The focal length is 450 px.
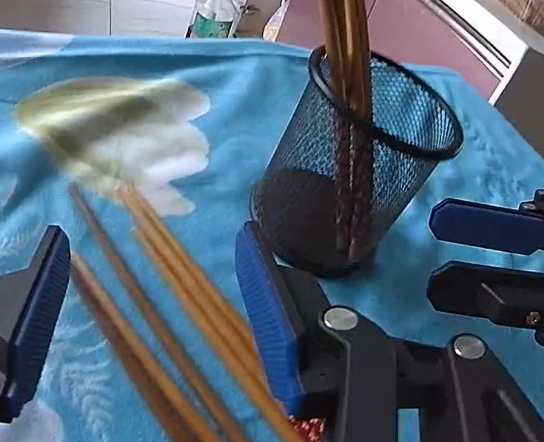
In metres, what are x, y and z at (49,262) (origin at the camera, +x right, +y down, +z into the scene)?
(-0.052, 0.012, 0.099)

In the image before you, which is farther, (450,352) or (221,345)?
(221,345)

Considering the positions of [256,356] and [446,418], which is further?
[256,356]

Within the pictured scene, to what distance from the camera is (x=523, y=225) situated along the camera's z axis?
0.180 meters

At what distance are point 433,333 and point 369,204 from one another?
0.327ft

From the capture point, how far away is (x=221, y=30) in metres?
1.676

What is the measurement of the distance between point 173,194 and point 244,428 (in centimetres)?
13.3

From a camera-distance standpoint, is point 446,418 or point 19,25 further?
point 19,25

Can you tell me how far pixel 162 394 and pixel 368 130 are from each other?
5.39 inches

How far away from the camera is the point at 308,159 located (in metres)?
0.216

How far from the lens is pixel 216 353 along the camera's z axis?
0.197 metres

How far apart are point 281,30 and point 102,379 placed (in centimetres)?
139.5

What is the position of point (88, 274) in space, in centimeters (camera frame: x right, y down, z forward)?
(-8.1, 2.7, 19.2)

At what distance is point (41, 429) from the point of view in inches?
5.64

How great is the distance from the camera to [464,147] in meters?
0.431

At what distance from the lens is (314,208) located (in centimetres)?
22.5

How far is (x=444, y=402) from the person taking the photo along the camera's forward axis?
0.249 feet

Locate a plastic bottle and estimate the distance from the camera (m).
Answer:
[214, 10], 1.615 m
